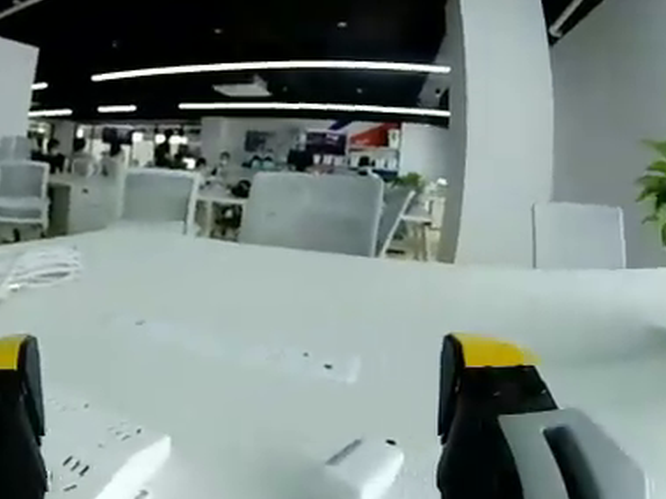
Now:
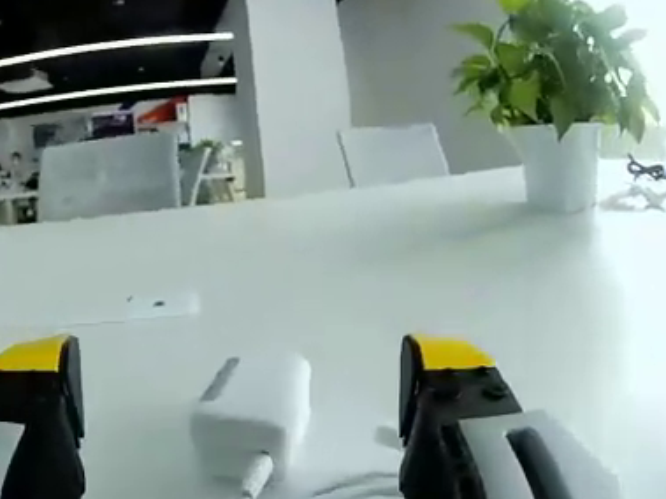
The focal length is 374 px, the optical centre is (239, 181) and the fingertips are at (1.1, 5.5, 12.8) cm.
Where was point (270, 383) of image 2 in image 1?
[371, 464]
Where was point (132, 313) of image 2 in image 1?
[303, 369]
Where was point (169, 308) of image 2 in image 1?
[335, 373]
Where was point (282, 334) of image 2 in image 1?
[407, 425]
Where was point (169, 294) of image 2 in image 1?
[339, 358]
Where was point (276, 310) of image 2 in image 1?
[414, 396]
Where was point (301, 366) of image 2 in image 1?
[397, 458]
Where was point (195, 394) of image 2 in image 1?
[324, 457]
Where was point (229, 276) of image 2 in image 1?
[391, 351]
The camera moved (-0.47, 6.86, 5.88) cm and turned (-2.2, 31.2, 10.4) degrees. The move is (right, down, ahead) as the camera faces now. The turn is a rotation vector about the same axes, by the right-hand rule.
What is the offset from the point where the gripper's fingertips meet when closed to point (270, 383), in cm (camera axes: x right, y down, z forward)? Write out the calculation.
Same point in image 1: (371, 464)
Lens distortion: too large to triangulate
Estimated depth ≈ 12.7 cm
Right of the camera ≈ 1.2 cm
Down from the camera ≈ 7.7 cm
Offset = (right, down, depth) - fingertips = (1.2, 7.7, 12.7) - (1.1, 5.5, 12.8) = (0.1, 2.2, -0.1) cm
Between the fingers? no
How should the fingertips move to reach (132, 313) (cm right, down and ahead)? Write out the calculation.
Same point in image 1: (303, 369)
Lens distortion: too large to triangulate
Estimated depth ≈ 28.7 cm
Right of the camera ≈ -8.9 cm
Down from the camera ≈ 10.9 cm
Offset = (right, down, depth) - fingertips = (-8.9, 10.9, 28.7) - (1.1, 5.5, 12.8) = (-10.0, 5.4, 15.9) cm
Between the fingers? no
